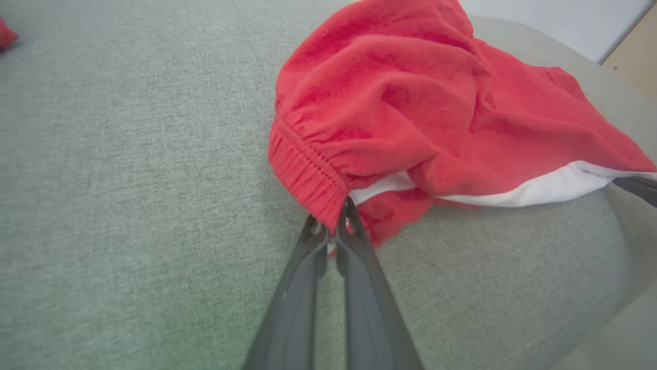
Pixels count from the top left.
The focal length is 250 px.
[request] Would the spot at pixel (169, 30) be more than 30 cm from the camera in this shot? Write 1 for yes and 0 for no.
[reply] 0
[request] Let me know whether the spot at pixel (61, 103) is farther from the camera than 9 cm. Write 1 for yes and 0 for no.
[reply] 1
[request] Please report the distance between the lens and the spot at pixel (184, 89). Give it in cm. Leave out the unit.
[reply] 15.9
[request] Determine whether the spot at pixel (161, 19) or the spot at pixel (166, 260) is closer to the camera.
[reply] spot at pixel (166, 260)
